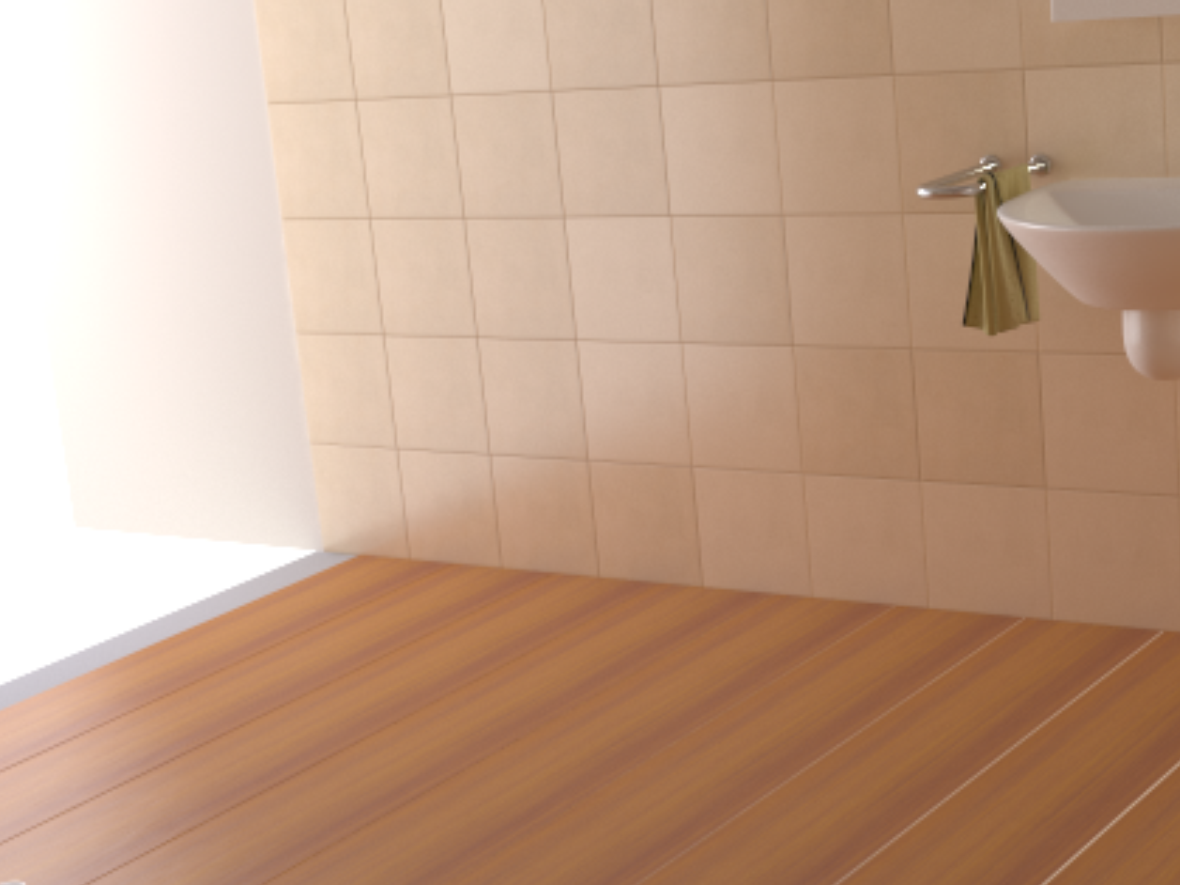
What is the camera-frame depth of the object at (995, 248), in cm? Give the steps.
Edges: (995, 169), (1001, 333)
Physical span across the view: about 29.9 cm
Apparent span = sqrt((1001 - 995)^2 + (333 - 169)^2) = 164 px
Focal length: about 2500 px
Distance = focal length * physical span / apparent span = 2500 * 29.9 / 164 = 455.8 cm
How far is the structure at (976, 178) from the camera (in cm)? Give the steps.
Edges: (916, 191), (1049, 156)
Physical span across the view: about 25.0 cm
Apparent span = sqrt((1049 - 916)^2 + (191 - 156)^2) = 138 px
Distance = focal length * physical span / apparent span = 2500 * 25.0 / 138 = 452.9 cm
